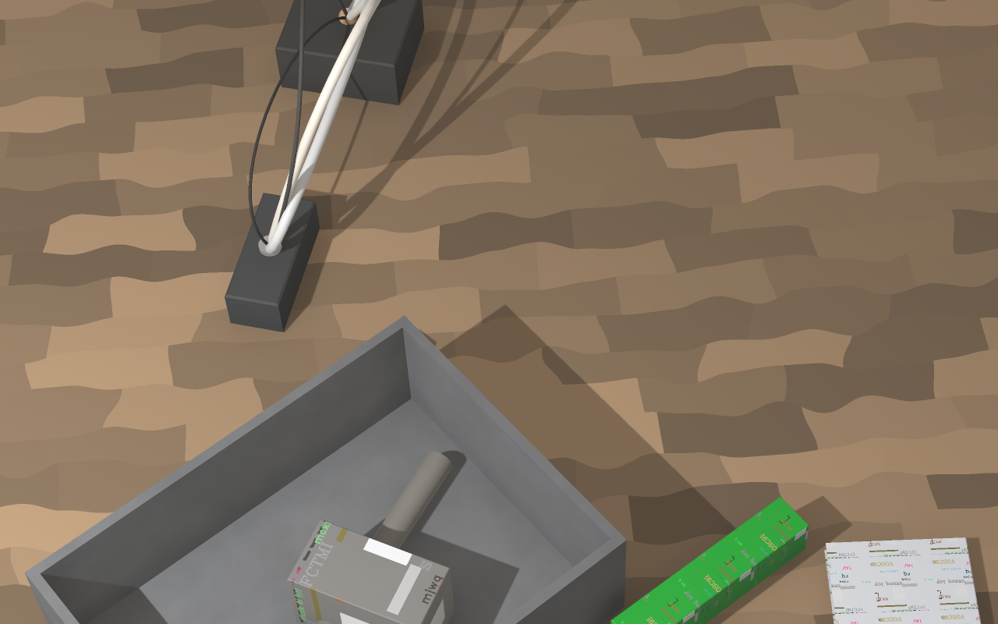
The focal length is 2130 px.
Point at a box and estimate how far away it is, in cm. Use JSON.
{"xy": [366, 582], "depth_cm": 179.4}
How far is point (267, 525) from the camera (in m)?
1.919
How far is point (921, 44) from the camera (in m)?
2.231
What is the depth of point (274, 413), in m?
1.848
